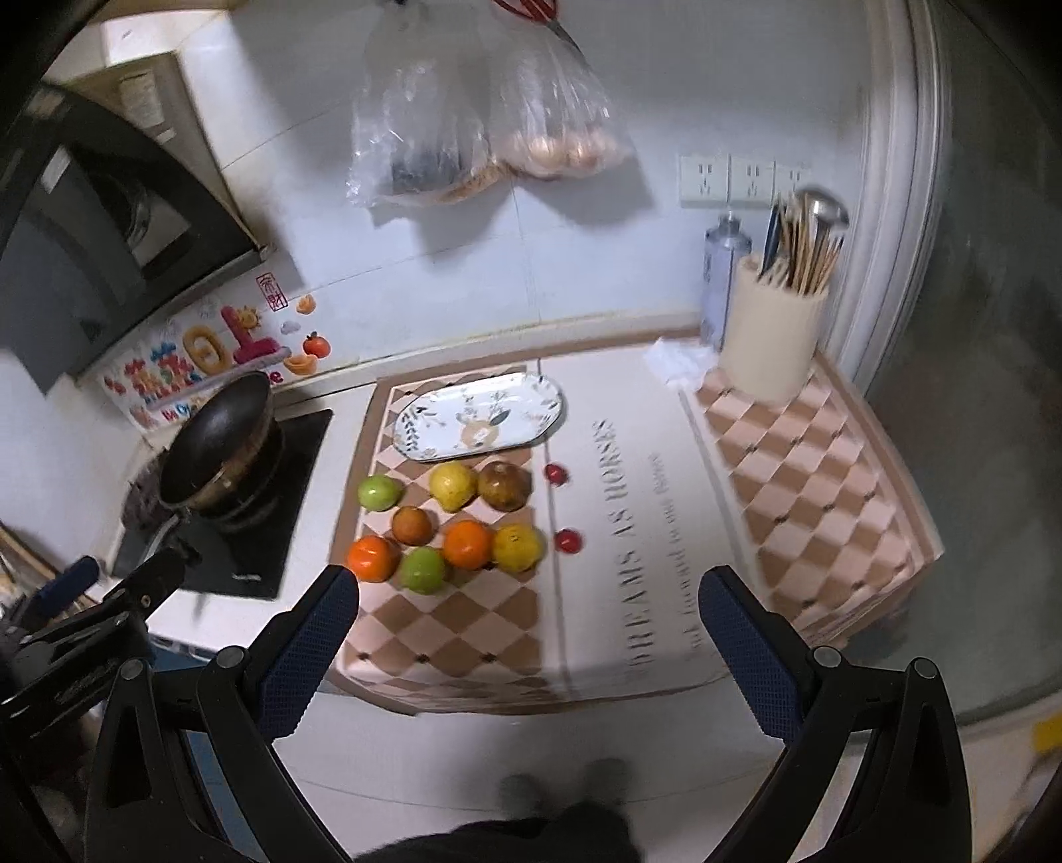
Is it false that the yellow fruit at (518, 544) is smaller than the oval deer-print plate at (488, 415) in real life?
A. no B. yes
A. no

Does a rightward nudge carry the cream utensil holder at (772, 324) away from the centre or toward the centre of the image?
A. toward the centre B. away from the centre
B. away from the centre

Say the cream utensil holder at (772, 324) is blown leftward. Does it drift toward the edge or the middle of the image?
A. the edge B. the middle
B. the middle

